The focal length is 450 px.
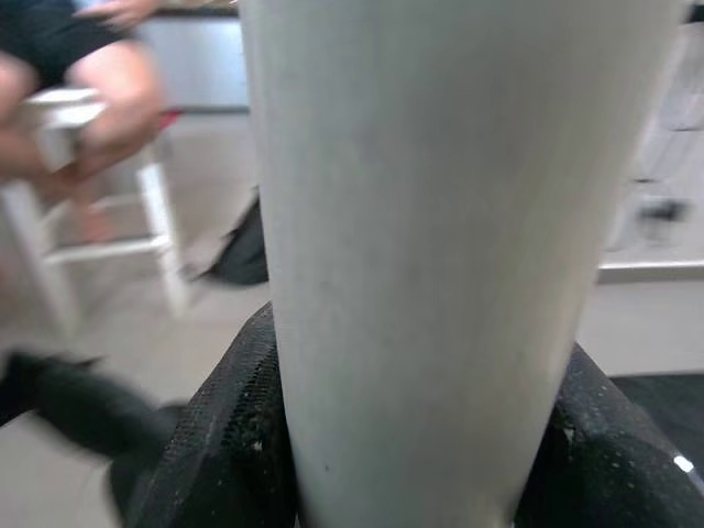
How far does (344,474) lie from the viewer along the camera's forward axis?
0.06 metres

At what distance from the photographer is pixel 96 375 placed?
0.15 m

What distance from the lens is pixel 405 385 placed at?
0.05 meters

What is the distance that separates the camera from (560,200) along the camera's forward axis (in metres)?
0.05

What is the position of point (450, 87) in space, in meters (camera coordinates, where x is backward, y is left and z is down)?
(-0.040, -0.009, -0.015)

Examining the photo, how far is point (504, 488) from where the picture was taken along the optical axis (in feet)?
0.19

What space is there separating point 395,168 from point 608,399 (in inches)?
1.76

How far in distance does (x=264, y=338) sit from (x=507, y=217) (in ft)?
0.14

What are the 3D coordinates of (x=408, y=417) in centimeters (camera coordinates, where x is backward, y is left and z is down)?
(-5.2, -0.7, 1.9)

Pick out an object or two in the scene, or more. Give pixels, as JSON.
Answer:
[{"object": "white stool", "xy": [73, 113]}]

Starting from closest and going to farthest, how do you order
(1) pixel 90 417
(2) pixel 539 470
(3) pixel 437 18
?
(3) pixel 437 18 < (2) pixel 539 470 < (1) pixel 90 417

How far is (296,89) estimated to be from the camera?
4.5 centimetres

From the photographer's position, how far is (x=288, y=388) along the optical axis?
58mm

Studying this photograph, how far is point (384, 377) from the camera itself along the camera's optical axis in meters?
0.05

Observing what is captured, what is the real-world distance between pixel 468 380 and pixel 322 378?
0.055 feet

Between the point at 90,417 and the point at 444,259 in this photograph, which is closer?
the point at 444,259

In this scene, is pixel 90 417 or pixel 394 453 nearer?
pixel 394 453
